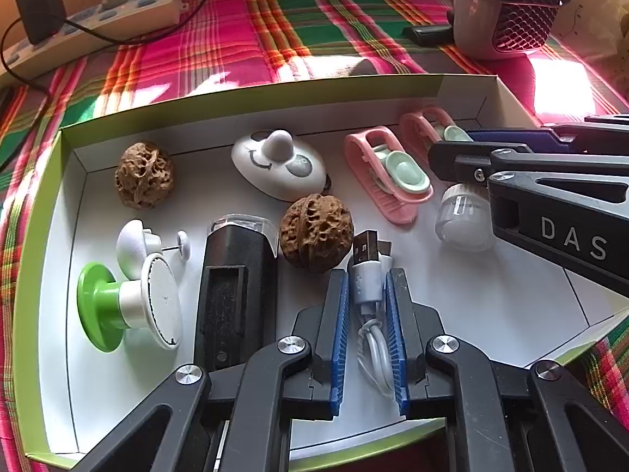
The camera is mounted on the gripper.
[request] Consider two statements: the green-and-white spool seen at <129, 305> is to the right of the knob seen at <278, 163>, and the green-and-white spool seen at <129, 305> is to the left of the knob seen at <278, 163>. Which statement fails, the first claim or the second claim?
[reply] The first claim
[request] With 12 o'clock as straight ahead, which is closer to the direction of the green-and-white spool seen at <129, 305> for a viewer in front of the camera looking back at it: 9 o'clock or 3 o'clock?
[reply] 3 o'clock
